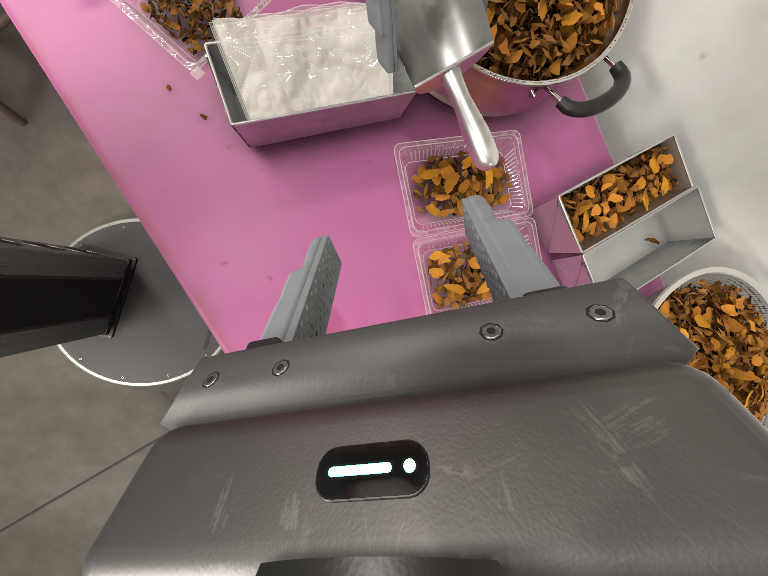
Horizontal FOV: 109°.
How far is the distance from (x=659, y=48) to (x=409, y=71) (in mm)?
576

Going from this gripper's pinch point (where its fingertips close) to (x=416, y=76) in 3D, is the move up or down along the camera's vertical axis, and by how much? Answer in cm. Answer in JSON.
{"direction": "up", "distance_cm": 15.9}

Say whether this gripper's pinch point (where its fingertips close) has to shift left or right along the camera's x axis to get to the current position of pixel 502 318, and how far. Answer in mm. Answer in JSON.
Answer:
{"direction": "right", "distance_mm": 19}

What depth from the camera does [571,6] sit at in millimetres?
337

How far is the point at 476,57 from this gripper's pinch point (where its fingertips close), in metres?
0.198

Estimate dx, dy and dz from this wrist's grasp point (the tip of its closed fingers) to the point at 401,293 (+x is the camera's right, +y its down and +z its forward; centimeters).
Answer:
(2.0, 3.8, 27.8)

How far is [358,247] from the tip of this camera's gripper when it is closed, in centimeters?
26.9

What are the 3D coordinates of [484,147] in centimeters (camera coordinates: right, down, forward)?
(8.7, -12.1, 23.7)

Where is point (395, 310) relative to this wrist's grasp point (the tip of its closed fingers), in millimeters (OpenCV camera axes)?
(11, 64, 277)

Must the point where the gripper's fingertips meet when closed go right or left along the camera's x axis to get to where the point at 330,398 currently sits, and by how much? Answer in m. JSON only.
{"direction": "left", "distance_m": 0.018}

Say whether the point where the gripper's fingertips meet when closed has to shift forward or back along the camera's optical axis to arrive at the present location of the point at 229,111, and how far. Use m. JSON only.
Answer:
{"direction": "forward", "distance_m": 0.170}

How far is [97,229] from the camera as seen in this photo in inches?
29.64

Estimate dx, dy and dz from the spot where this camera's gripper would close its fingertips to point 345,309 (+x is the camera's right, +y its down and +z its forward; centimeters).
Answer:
(-6.4, 6.2, 26.1)

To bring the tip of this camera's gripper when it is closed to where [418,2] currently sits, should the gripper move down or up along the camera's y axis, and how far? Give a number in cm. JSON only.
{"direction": "up", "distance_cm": 22.0}

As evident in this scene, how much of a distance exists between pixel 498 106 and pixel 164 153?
473mm

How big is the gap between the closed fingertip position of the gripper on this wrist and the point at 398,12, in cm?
22.7

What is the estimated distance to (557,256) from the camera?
484 millimetres

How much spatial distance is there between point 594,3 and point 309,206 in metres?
0.465

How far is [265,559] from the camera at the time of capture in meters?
0.040

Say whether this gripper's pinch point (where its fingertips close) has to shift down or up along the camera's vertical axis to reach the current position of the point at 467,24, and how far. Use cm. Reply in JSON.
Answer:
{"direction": "up", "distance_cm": 19.3}
